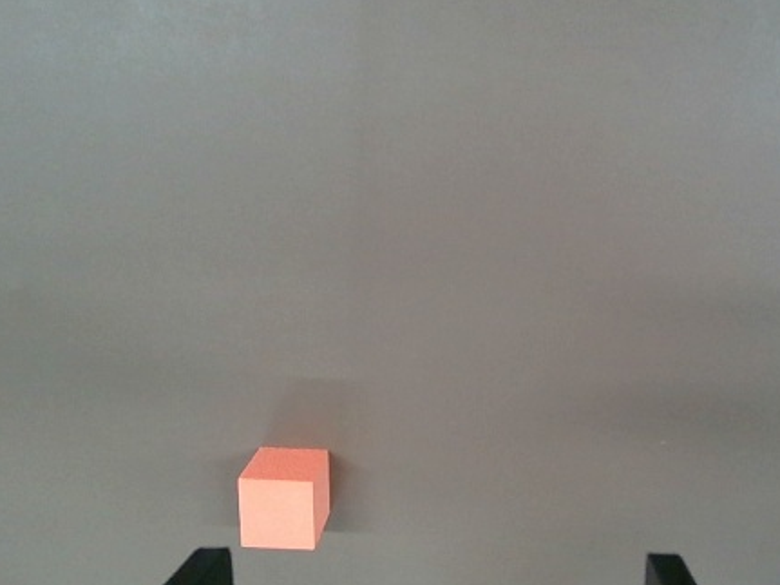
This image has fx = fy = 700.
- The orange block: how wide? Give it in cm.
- Around 7.1cm
